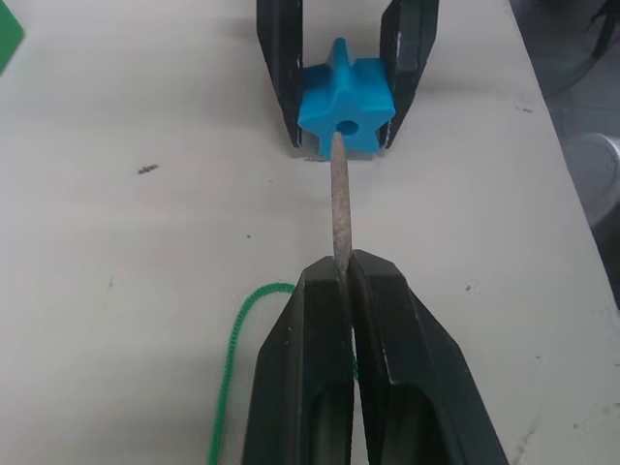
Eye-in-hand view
Q1. Taking the spot at pixel 371,297 as the closer one, how much farther is the spot at pixel 276,77?
A1. 0.063 m

Q2. In this image, is the spot at pixel 92,288 over 0.3 m away from the camera? Reply YES or NO.
A2. NO

Q3. From the camera, how far is the spot at pixel 377,142?
A3. 0.146 m

Q4. What depth would a depth sensor at the camera report for the spot at pixel 284,27?
A4. 0.127 m

